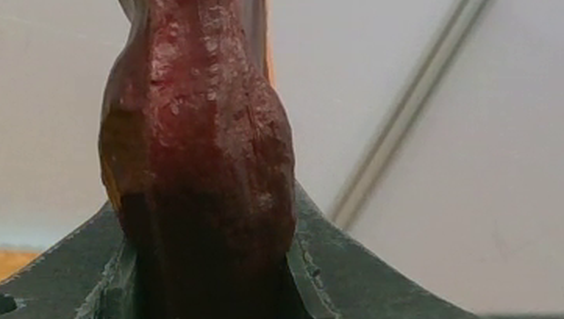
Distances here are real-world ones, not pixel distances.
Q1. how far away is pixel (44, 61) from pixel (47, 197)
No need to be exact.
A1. 0.16 m

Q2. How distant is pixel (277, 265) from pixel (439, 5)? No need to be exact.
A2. 0.77 m

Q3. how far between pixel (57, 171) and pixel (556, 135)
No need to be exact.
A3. 0.53 m

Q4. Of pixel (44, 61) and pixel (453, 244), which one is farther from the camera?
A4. pixel (453, 244)

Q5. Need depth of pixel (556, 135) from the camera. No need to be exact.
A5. 0.74 m

